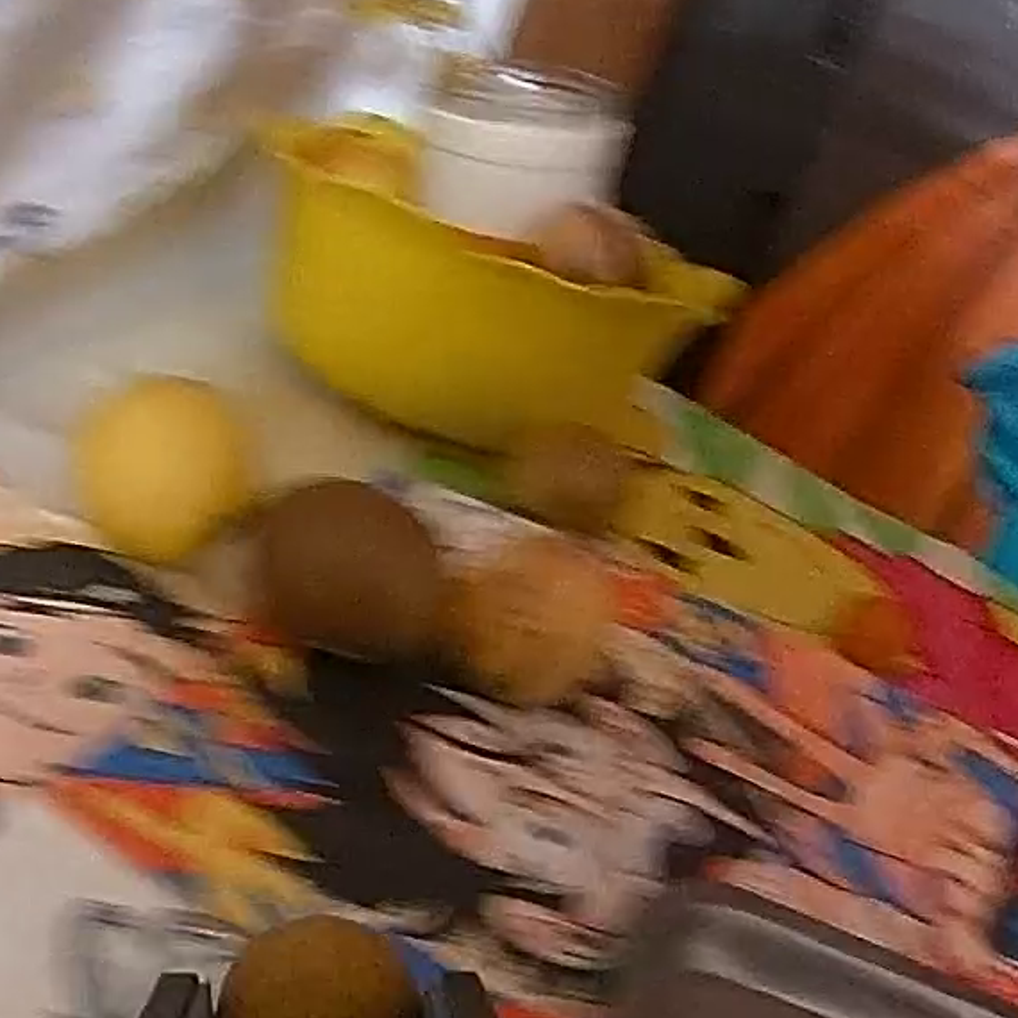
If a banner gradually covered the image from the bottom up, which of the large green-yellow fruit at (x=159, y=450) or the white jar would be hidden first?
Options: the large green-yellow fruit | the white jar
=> the large green-yellow fruit
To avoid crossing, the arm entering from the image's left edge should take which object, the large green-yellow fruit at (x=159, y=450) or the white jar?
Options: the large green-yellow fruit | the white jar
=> the large green-yellow fruit
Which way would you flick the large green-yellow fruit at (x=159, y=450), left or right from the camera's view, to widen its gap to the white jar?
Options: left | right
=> left
